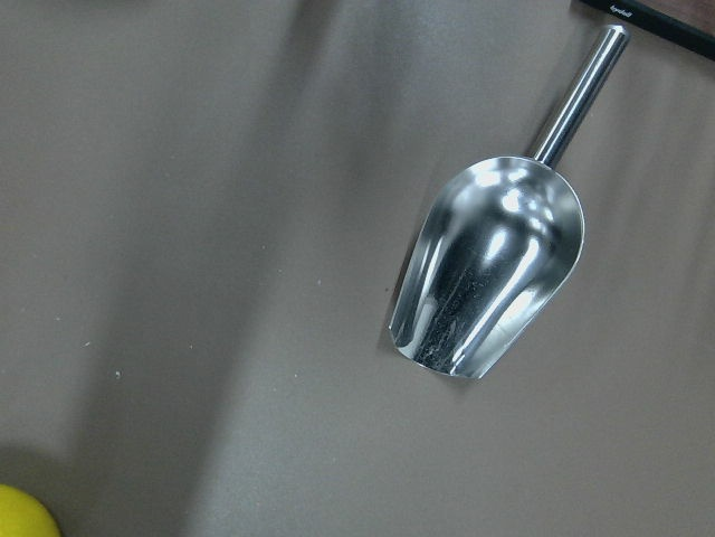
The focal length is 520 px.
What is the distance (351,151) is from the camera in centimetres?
34.8

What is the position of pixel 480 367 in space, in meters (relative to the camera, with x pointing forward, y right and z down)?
(0.333, 0.079, 0.065)

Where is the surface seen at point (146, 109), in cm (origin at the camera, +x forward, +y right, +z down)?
(33.6, -13.8, -10.3)

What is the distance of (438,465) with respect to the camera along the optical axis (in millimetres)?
351

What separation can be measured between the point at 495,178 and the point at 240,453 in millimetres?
240

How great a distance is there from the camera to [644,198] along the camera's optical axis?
367 mm

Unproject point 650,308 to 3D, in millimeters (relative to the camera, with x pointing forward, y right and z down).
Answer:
(366, 207, 29)

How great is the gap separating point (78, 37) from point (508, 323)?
0.33 meters

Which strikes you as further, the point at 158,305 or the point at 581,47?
the point at 581,47

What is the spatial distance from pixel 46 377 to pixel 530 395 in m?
0.32

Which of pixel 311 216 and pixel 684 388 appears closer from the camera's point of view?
pixel 311 216

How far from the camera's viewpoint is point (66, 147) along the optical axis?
1.085 feet

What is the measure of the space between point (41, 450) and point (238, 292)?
0.517ft

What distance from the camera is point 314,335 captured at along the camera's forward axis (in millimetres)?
345

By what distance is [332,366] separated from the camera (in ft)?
1.13

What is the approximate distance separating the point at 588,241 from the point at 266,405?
9.77 inches

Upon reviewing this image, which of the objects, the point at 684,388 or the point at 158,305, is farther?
the point at 684,388

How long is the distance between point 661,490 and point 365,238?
0.907 feet

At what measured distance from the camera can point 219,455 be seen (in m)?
0.34

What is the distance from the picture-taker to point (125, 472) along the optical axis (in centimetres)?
33.1

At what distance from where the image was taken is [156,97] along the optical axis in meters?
0.34
